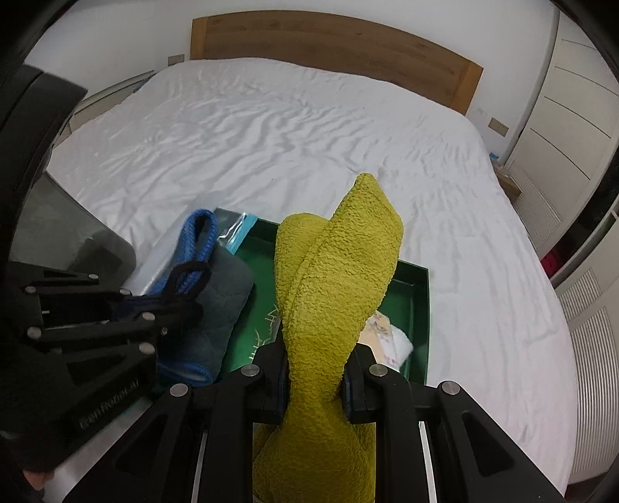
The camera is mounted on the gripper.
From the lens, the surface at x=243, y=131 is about 46.7 centimeters away.
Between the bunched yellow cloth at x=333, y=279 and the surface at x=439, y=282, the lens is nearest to the bunched yellow cloth at x=333, y=279.
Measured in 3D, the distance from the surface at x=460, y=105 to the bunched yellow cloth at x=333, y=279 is 160.4 centimeters.
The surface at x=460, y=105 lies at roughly 100.1 centimeters from the camera.
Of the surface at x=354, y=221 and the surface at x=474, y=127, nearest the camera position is the surface at x=354, y=221.
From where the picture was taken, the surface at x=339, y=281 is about 9.7 centimeters away.
